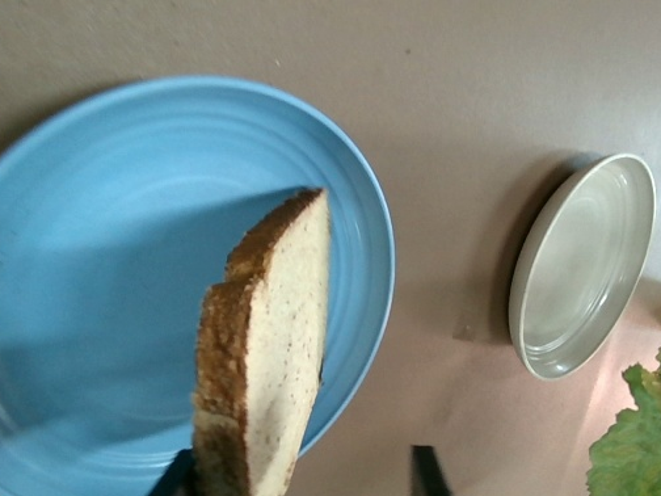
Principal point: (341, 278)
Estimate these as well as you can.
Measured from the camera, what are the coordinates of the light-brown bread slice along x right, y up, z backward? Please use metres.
(-0.022, -0.012, -0.144)
